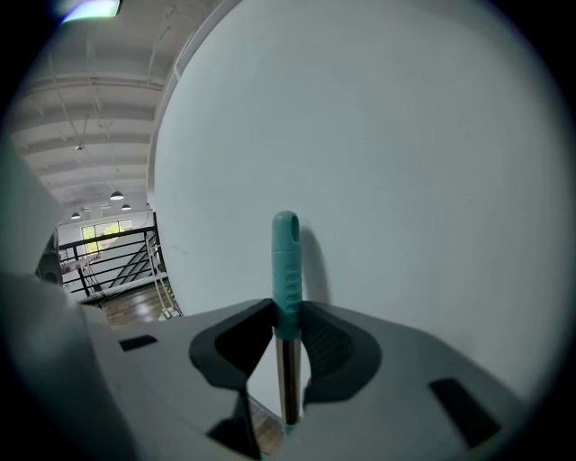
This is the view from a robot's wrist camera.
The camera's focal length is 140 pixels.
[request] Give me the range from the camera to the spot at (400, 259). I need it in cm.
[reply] 6.9 centimeters
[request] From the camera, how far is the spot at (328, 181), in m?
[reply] 0.090 meters
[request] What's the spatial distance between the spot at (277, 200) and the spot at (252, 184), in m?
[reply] 0.040 meters
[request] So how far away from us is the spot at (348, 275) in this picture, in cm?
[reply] 9.0 centimeters
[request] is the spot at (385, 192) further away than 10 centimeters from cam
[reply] no
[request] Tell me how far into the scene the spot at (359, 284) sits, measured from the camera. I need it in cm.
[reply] 8.6 centimeters
